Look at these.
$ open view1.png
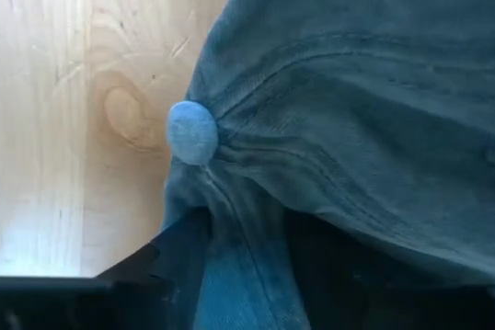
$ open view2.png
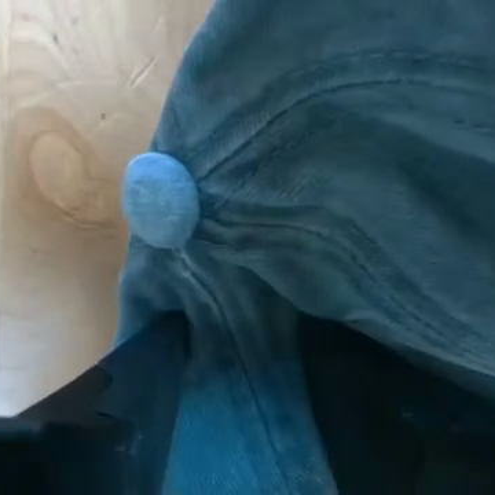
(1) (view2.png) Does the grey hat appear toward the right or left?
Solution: Right.
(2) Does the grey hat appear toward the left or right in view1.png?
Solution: Right.
